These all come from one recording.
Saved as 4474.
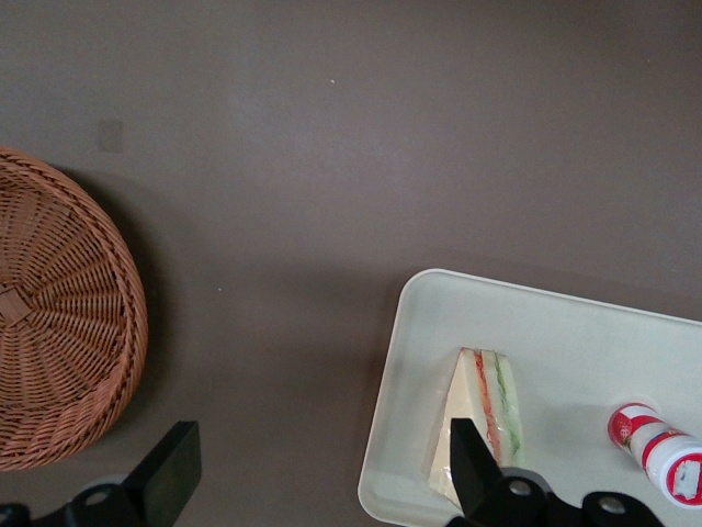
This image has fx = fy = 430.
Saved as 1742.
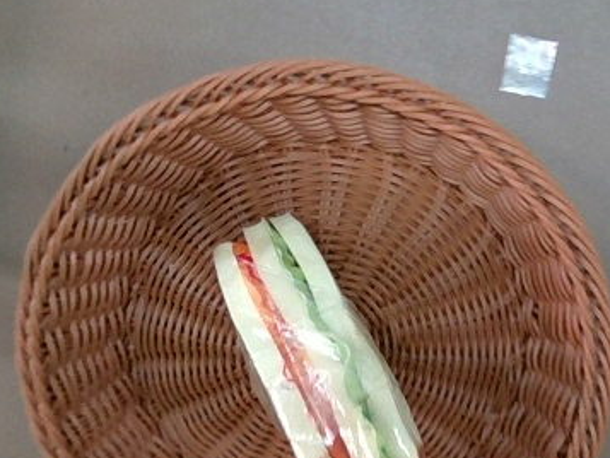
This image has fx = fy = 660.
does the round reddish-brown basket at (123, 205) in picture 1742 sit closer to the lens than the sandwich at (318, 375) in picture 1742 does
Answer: no
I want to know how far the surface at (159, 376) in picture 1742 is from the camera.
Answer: Around 38.1 centimetres.
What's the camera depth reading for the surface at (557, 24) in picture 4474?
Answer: Somewhere near 37.3 centimetres.
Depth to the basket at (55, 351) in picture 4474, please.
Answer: The camera is 41.1 centimetres from the basket at (55, 351) in picture 4474.
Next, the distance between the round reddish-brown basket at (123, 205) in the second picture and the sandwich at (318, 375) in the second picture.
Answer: They're about 13.2 centimetres apart.
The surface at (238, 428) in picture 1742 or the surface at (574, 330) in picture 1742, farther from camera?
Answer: Probably the surface at (238, 428) in picture 1742.
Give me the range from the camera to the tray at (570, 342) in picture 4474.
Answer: Maybe 40.8 centimetres.
